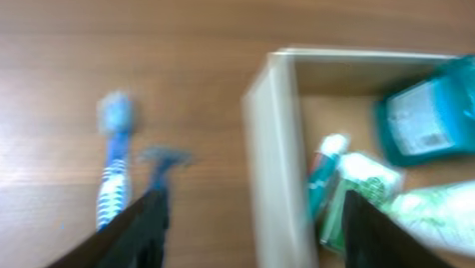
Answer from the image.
Is the blue toothbrush leftward or rightward of the gripper?
left
tcp to the teal mouthwash bottle at 453,115 along the approach axis, how far
(Unit: centimetres) Digits only.
15.0
How far are you from the green packet? Measure from the fingertips. (Unit: centimetres) Digits only.
24.0
The gripper needs to line up with the teal mouthwash bottle at 453,115; what side-to-side move does that take in centimetres? Digits only. Use signs: + is left.
-15.6
How far forward of the tool tip is the blue toothbrush, along the tool axis in centimetres? Digits only.
19.0
